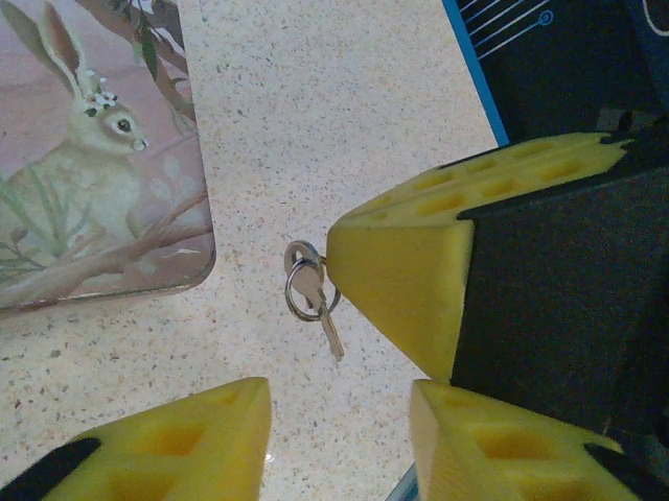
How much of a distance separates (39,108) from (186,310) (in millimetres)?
128

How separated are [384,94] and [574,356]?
1.207 ft

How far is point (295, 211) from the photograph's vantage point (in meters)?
0.291

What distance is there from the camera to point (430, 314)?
0.079 m

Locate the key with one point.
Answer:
[327, 328]

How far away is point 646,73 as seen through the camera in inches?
18.87

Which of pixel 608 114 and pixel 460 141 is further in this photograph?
pixel 460 141

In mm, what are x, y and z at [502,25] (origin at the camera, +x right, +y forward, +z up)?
(235, 564, 315)

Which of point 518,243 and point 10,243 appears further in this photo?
point 10,243

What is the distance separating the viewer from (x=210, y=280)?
0.780 ft

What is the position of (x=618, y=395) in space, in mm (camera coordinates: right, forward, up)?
(55, 79, -28)

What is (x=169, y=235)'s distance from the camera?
0.141 meters

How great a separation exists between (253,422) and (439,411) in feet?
0.115

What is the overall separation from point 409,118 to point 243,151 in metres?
0.214

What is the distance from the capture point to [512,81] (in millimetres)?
578

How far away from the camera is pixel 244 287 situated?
0.824ft

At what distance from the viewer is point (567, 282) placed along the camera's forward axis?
70 millimetres

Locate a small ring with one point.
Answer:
(296, 310)

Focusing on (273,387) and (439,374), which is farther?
(273,387)
